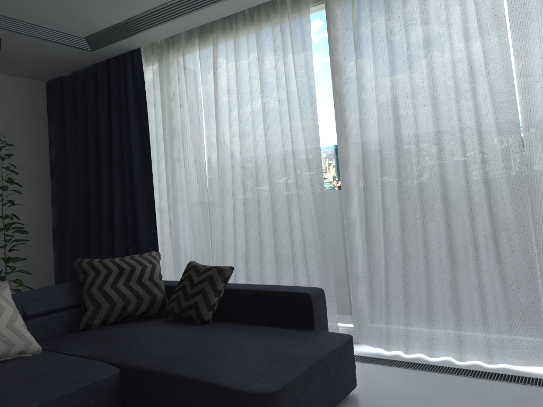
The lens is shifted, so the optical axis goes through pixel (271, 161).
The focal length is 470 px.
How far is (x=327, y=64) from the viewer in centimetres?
351

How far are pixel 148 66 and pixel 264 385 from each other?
3.31 metres

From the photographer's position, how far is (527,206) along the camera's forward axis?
2612 mm

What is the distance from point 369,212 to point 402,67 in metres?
0.97

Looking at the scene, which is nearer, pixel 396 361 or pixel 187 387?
pixel 187 387

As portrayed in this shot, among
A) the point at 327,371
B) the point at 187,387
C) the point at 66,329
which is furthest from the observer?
the point at 66,329

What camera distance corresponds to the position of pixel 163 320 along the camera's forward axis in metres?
3.04

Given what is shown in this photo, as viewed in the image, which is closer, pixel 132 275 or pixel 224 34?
pixel 132 275

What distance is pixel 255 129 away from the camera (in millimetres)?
3721

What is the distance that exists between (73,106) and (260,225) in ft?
8.64

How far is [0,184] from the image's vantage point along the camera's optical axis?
471 cm

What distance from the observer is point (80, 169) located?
481 centimetres

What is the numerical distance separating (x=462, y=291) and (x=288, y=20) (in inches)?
87.6

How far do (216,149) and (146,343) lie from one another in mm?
1838

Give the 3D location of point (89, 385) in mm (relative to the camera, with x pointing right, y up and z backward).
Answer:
(-815, -1003, -2097)

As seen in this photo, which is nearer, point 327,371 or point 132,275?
point 327,371

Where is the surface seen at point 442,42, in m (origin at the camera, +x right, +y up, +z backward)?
(1.07, 0.75, -2.94)

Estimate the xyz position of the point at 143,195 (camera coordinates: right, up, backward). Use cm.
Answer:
(-118, -31, -434)

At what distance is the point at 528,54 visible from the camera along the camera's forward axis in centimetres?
263

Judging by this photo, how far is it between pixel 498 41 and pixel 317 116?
1.26m

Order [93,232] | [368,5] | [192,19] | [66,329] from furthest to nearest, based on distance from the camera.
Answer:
[93,232], [192,19], [368,5], [66,329]

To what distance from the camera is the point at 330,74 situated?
11.5 ft

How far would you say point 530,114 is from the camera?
2.61 metres
